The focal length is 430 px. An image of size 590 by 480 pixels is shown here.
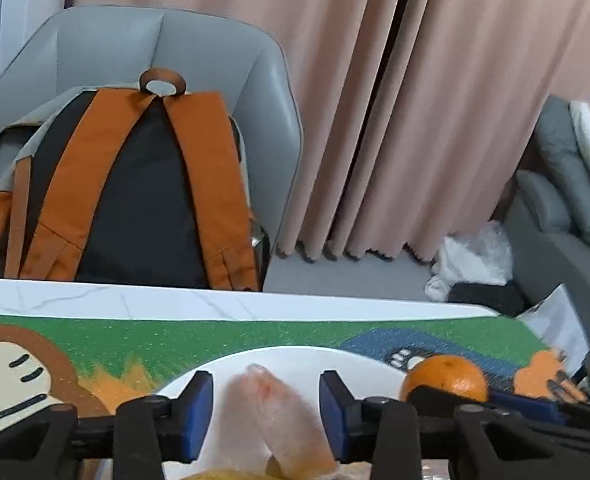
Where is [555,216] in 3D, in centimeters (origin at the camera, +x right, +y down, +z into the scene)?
(112.3, -12.4, 161.0)

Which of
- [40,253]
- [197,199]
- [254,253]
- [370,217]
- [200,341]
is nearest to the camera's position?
[200,341]

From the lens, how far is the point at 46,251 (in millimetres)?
412

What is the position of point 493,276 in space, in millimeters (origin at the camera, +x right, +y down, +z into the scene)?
(861, 143, 1724)

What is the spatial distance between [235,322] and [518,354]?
0.255 meters

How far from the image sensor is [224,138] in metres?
0.520

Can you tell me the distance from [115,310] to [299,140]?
0.386 m

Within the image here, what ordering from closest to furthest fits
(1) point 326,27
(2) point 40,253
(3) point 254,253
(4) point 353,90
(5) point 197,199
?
(2) point 40,253
(5) point 197,199
(3) point 254,253
(1) point 326,27
(4) point 353,90

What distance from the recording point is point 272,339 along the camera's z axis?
0.945 feet

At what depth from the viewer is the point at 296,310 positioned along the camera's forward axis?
0.319 m

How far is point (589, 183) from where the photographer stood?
156.7cm

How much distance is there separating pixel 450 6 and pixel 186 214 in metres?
1.234

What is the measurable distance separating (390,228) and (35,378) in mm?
1635

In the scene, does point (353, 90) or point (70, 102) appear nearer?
point (70, 102)

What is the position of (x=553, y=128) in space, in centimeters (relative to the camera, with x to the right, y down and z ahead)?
(119.3, -53.3, 168.1)

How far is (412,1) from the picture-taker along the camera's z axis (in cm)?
120.8

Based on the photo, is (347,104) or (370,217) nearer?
(347,104)

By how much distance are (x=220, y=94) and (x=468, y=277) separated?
1505 millimetres

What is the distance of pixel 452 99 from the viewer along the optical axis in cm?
144.3

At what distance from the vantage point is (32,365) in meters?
0.214

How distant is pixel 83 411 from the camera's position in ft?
0.658

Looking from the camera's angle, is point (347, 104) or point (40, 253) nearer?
point (40, 253)

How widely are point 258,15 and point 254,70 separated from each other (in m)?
0.705
